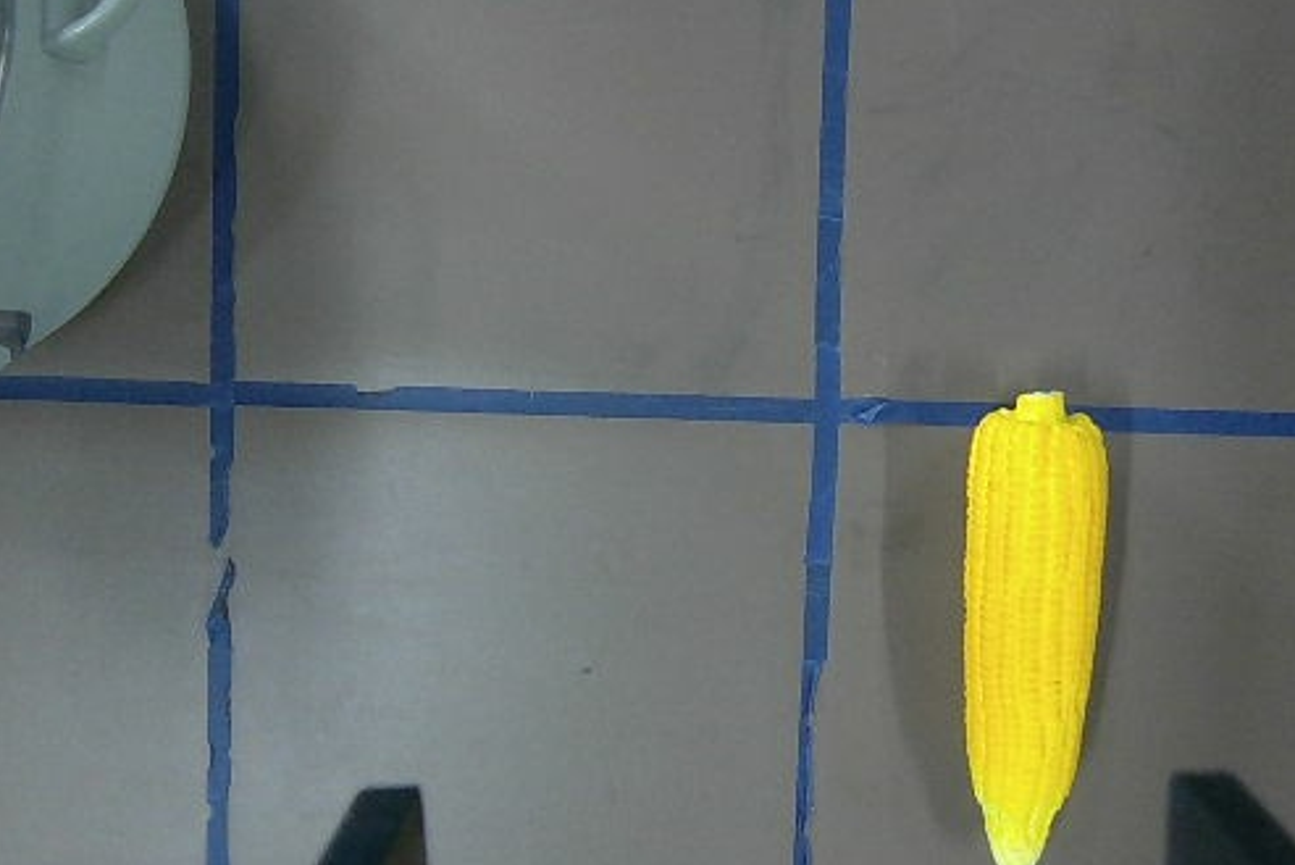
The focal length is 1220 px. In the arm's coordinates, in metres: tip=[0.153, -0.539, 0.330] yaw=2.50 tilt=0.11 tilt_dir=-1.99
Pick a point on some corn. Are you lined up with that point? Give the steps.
Corn: at (1036, 458)
Going straight down, the gripper lands at: (757, 514)
Error right in the picture ~ 0.101 m
Error up in the picture ~ 0.023 m
Picture right, in the arm's axes = (cos(yaw), sin(yaw)) = (cos(2.50), sin(2.50)) = (-0.801, 0.598)
Picture up, in the arm's axes = (-sin(yaw), cos(yaw)) = (-0.598, -0.801)
Move = error right * picture right + error up * picture up = 0.101 * (-0.801, 0.598) + 0.023 * (-0.598, -0.801) = (-0.095, 0.042) m
Goal = tip + move = (0.153, -0.539) + (-0.095, 0.042) = (0.058, -0.497) m
Length of the move = sqrt((-0.095)**2 + 0.042**2) = 0.104 m
Lined up (within 0.02 m)? 0.104 >= 0.02, so no
